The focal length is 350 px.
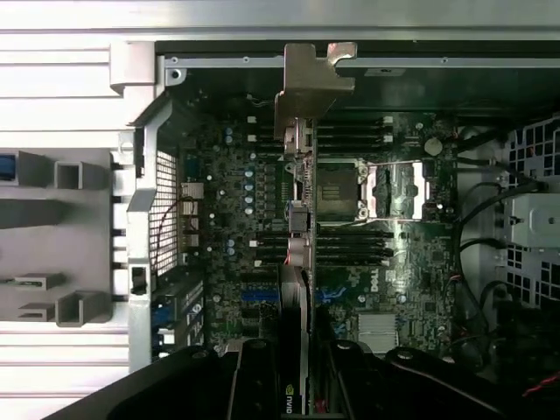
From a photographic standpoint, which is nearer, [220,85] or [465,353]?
[220,85]

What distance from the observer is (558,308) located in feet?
1.057

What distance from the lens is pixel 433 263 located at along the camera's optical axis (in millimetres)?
388

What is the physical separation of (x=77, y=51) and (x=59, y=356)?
0.367 meters

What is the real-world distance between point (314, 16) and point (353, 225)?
24.6 cm

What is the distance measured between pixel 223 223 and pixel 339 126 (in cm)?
16.9

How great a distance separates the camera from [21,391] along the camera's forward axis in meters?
0.413

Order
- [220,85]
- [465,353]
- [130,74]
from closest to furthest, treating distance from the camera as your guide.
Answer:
[130,74] → [220,85] → [465,353]

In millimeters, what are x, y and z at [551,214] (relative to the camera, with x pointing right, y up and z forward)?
(245, -1, 306)

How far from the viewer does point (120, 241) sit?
1.350ft

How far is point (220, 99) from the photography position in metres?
0.340

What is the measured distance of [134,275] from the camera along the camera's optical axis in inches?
9.53

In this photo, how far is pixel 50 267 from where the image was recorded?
40.6cm

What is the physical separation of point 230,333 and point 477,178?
33.5 cm

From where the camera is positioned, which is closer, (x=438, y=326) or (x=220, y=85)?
(x=220, y=85)

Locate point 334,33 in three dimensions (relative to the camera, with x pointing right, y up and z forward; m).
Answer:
(0.064, 0.209, 0.396)

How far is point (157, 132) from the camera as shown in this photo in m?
0.257

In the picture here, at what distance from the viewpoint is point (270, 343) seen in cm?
11.2

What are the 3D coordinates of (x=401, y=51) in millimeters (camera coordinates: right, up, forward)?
(84, 112, 234)

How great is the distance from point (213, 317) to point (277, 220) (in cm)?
13.4

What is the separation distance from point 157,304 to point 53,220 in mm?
209

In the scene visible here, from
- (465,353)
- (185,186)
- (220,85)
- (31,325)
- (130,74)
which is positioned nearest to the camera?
(130,74)

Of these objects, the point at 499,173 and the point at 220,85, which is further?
the point at 499,173
